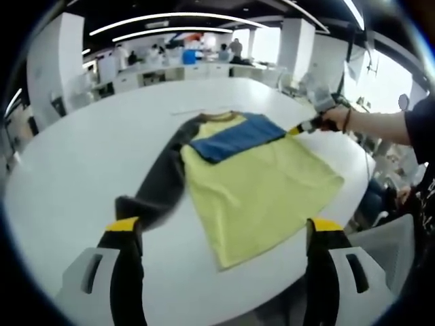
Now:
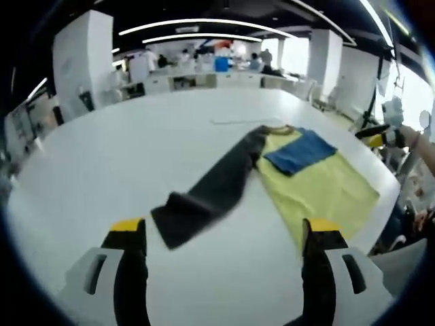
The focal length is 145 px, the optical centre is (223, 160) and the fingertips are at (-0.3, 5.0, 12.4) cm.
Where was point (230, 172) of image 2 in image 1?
[167, 165]
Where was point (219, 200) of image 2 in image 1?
[164, 193]
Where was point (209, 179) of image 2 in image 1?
[151, 176]
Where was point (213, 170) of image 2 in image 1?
[154, 166]
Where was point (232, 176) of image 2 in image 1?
[169, 169]
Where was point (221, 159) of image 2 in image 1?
[162, 152]
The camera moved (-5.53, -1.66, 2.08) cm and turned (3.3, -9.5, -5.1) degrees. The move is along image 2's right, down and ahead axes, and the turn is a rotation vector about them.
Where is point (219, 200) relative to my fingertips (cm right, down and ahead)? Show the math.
In image 1: (164, 193)
Lens distortion: too large to triangulate
Depth by eye ≈ 25.5 cm
Right of the camera ≈ -0.6 cm
Down from the camera ≈ 7.2 cm
From the fingertips = (right, down, depth) - fingertips = (-0.6, 7.2, 25.5) - (-0.3, 5.0, 12.4) = (-0.3, 2.2, 13.1) cm
Would closing now pinch that exact spot? no
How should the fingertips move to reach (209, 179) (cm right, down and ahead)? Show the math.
In image 1: (151, 176)
Lens distortion: too large to triangulate
Depth by eye ≈ 29.1 cm
Right of the camera = (x - centre x) * depth / focal length = (209 - 223) * 29.1 / 145 = -2.8 cm
Down from the camera = (y - centre y) * depth / focal length = (179 - 160) * 29.1 / 145 = 3.8 cm
From the fingertips = (right, down, depth) - fingertips = (-2.8, 3.8, 29.1) - (-0.3, 5.0, 12.4) = (-2.5, -1.2, 16.7) cm
Would closing now pinch that exact spot? no
